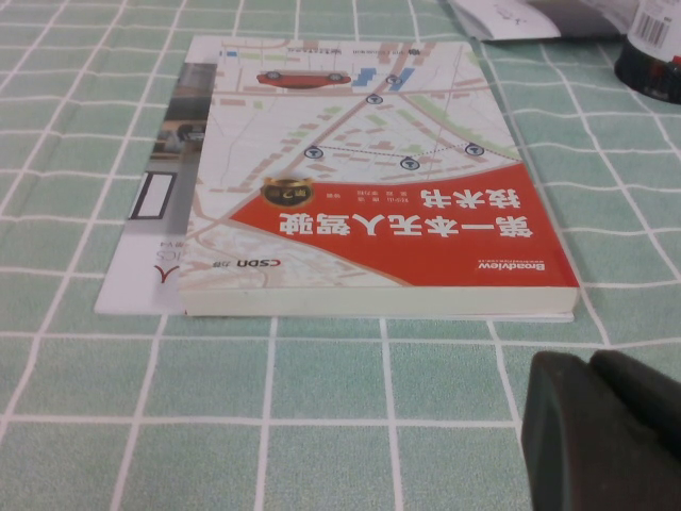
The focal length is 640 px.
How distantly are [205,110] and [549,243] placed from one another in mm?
239

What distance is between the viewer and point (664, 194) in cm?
37.1

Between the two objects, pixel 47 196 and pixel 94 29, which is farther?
pixel 94 29

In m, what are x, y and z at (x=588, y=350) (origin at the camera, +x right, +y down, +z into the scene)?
(0.110, 0.038, 0.281)

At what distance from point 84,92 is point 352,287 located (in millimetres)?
274

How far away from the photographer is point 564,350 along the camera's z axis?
11.04 inches

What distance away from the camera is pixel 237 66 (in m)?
0.436

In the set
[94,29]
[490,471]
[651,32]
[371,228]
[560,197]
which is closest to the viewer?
[490,471]

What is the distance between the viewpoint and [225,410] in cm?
25.2

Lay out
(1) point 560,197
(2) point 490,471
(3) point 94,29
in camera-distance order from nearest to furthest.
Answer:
1. (2) point 490,471
2. (1) point 560,197
3. (3) point 94,29

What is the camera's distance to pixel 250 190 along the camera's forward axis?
1.081ft

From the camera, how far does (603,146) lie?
15.98 inches

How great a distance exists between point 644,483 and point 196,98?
412 millimetres

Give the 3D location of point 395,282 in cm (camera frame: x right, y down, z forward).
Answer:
(2.7, 0.8, 28.2)

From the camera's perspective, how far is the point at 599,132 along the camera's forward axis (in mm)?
419

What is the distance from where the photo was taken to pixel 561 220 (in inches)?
13.70

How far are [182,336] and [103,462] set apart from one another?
2.47 inches

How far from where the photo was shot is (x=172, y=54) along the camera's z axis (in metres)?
0.493

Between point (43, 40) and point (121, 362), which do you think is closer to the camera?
point (121, 362)

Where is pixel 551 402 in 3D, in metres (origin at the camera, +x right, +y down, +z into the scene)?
(0.033, 0.021, 0.097)

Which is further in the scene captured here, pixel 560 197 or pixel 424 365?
pixel 560 197

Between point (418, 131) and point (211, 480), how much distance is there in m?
0.234
